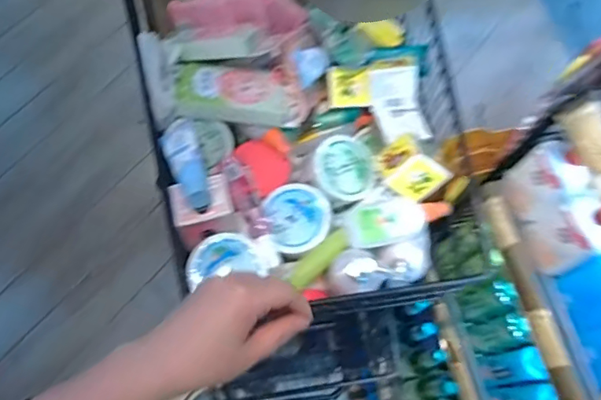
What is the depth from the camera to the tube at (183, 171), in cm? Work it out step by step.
Edge pixels: (175, 119), (202, 213)
Actual size across the line of sight ≈ 12.8 cm
Size in the image = √((202 − 175)² + (213 − 119)²) = 98 px
Focal length ≈ 510 px
Distance = focal length × actual size ÷ size in the image = 510 × 12.8 ÷ 98 = 66.6 cm
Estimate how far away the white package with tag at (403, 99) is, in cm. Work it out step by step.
Edge pixels: (402, 64), (418, 141)
Actual size across the line of sight ≈ 11.6 cm
Size in the image = √((418 − 402)² + (141 − 64)²) = 79 px
Distance = focal length × actual size ÷ size in the image = 510 × 11.6 ÷ 79 = 74.9 cm
